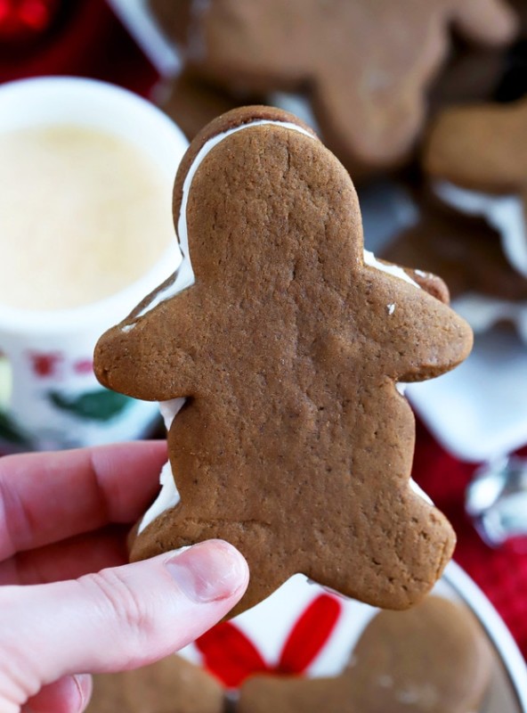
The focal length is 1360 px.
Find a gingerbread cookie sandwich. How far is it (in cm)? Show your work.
Location: (287, 371)
Edge pixels: (233, 110), (333, 588)
Span in the image = sqrt((333 - 233)^2 + (588 - 110)^2) = 488 px
True span ≈ 10.4 cm
Distance from the camera = focal length * true span / span in the image = 1360 * 10.4 / 488 = 29.0 cm
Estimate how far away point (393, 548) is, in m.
0.293
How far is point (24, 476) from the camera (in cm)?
38.4
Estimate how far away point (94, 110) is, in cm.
40.4
